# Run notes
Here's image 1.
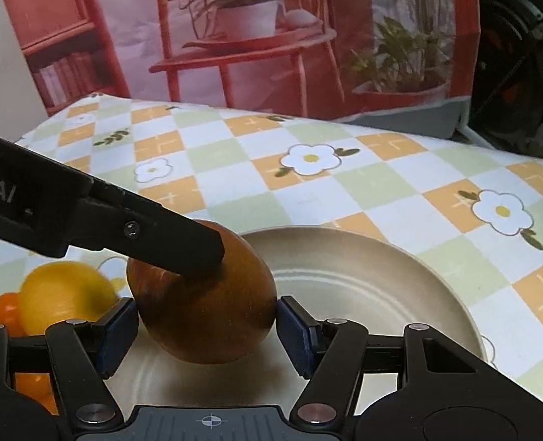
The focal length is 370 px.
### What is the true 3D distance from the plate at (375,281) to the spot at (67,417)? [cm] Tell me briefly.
Close to 18.4 cm.

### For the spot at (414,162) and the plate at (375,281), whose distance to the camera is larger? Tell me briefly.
Farther: the spot at (414,162)

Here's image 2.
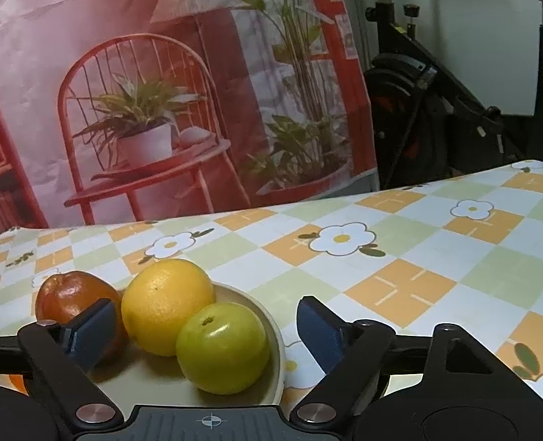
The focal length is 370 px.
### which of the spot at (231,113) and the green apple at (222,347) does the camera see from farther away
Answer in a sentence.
That would be the spot at (231,113).

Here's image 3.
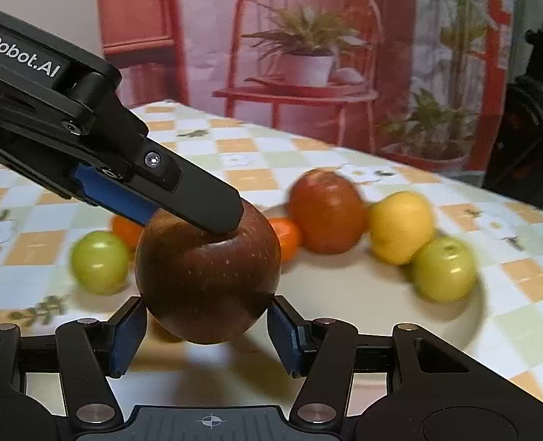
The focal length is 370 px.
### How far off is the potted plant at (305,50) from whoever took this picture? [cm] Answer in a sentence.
I'd estimate 90.1 cm.

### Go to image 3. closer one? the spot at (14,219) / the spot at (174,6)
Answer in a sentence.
The nearer one is the spot at (14,219).

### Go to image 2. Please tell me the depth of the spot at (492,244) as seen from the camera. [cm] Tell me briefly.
Depth: 24.4 cm.

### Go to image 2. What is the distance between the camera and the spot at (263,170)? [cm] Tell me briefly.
About 105.9 cm.

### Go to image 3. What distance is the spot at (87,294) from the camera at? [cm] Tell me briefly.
Maybe 25.0 cm.

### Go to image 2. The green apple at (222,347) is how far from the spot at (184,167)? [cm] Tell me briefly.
83.6 cm

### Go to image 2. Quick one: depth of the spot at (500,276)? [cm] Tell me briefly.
Approximately 21.1 cm.

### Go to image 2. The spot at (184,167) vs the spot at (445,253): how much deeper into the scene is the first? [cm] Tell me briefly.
Around 69.5 cm, I think.

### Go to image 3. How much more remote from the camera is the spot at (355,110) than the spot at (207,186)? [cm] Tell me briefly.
88.9 cm, approximately.

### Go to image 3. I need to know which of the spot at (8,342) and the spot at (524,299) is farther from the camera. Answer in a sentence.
The spot at (524,299) lies farther out.

